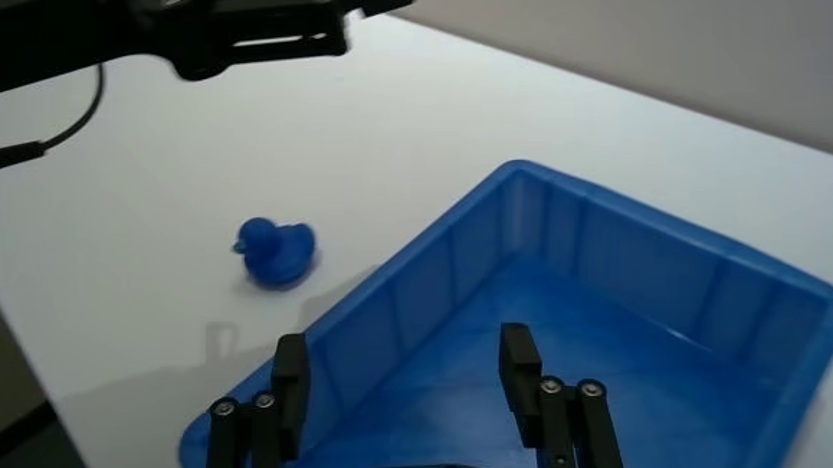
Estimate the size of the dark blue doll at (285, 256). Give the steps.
True span ≈ 5.3 cm
Endpoints: (234, 249), (314, 260)
Span in pixels = √((314 − 234)² + (260 − 249)²) = 81 px
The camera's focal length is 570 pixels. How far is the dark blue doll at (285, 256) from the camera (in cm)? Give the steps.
Depth = focal length × true span / span in pixels = 570 × 5.3 / 81 = 37.3 cm
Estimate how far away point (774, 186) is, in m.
0.399
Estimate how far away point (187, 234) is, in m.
0.433
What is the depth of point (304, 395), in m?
0.153
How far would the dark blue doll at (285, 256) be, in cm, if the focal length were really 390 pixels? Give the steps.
Depth = focal length × true span / span in pixels = 390 × 5.3 / 81 = 25.5 cm
